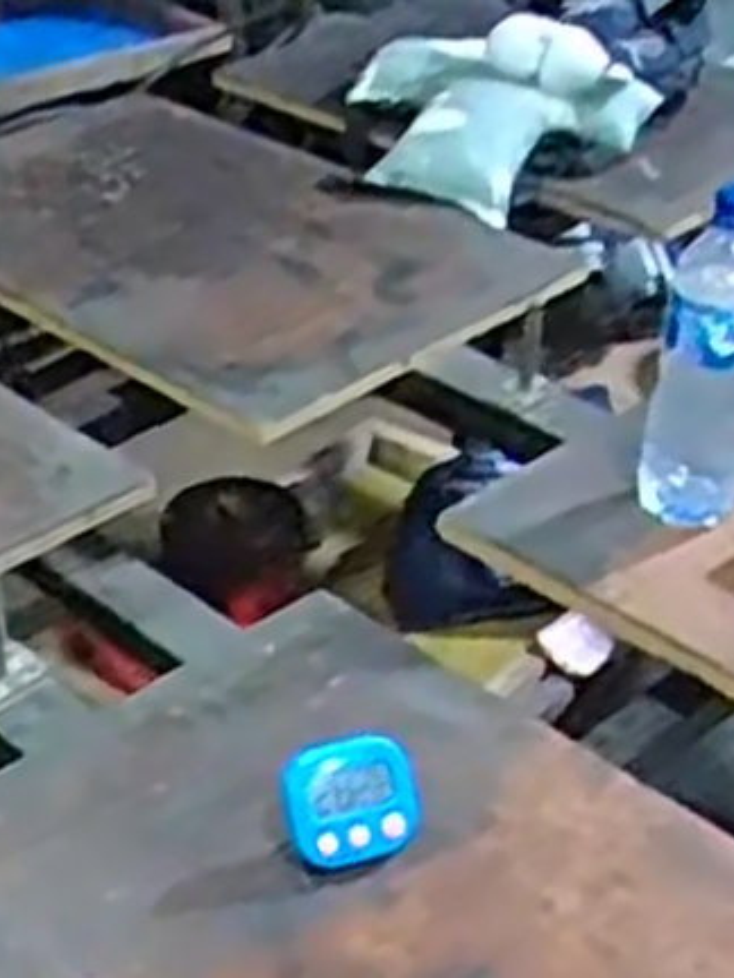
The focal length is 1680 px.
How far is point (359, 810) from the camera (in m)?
0.843
